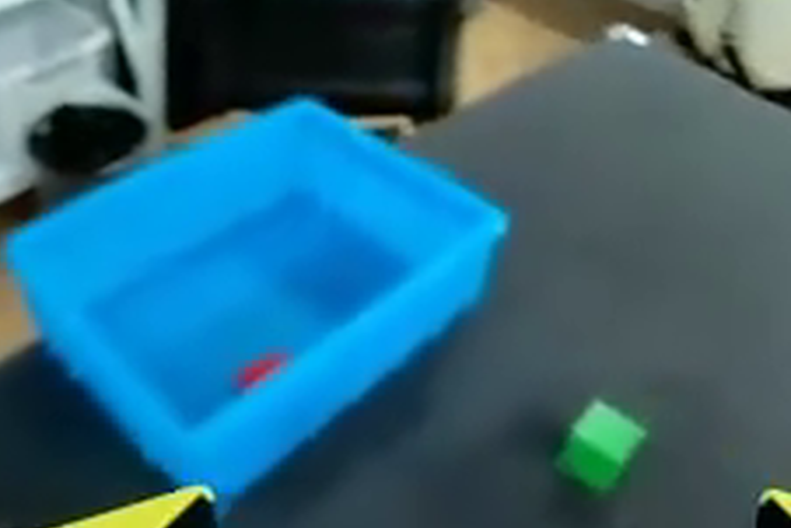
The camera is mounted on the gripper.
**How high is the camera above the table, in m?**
0.314 meters

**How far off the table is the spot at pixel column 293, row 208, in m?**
0.000 meters

